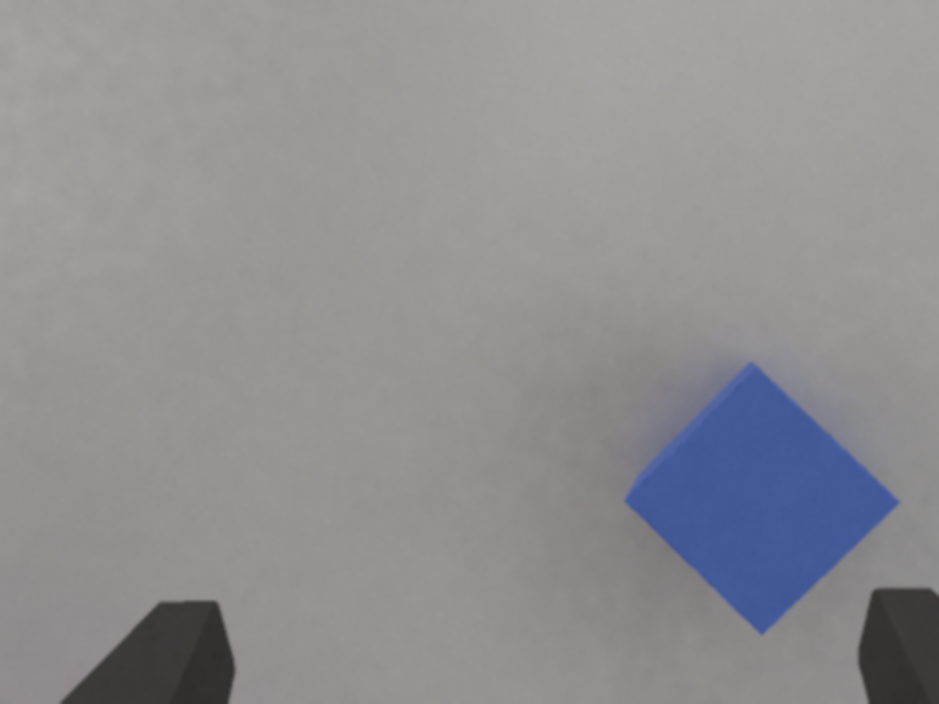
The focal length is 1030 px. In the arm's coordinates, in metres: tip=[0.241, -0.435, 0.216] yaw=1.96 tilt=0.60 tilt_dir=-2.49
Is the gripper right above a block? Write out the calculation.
Block: at (760, 497)
Spot straight below the gripper: (637, 469)
Offset right in the picture ≈ 0.029 m
Offset up in the picture ≈ 0.000 m
Picture right, in the arm's axes = (cos(yaw), sin(yaw)) = (cos(1.96), sin(1.96)) = (-0.379, 0.925)
Picture up, in the arm's axes = (-sin(yaw), cos(yaw)) = (-0.925, -0.379)
Move = offset right × picture right + offset up × picture up = 0.029 × (-0.379, 0.925) + 0.000 × (-0.925, -0.379) = (-0.011, 0.027) m
Target = tip + move = (0.241, -0.435) + (-0.011, 0.027) = (0.230, -0.408) m
Length of the move = √((-0.011)² + 0.027²) = 0.029 m
Lined up (within 0.02 m)? 0.029 ≥ 0.02, so no
